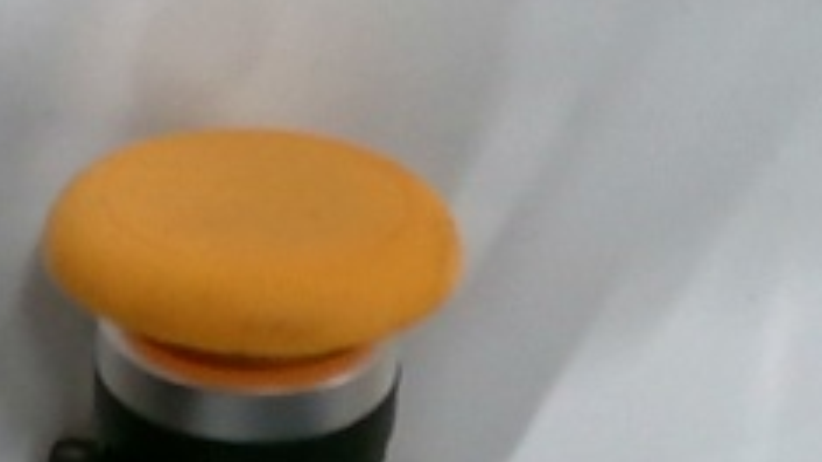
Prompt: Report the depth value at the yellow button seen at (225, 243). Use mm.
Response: Approx. 122 millimetres

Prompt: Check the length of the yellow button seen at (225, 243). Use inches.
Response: Approx. 1.5 inches

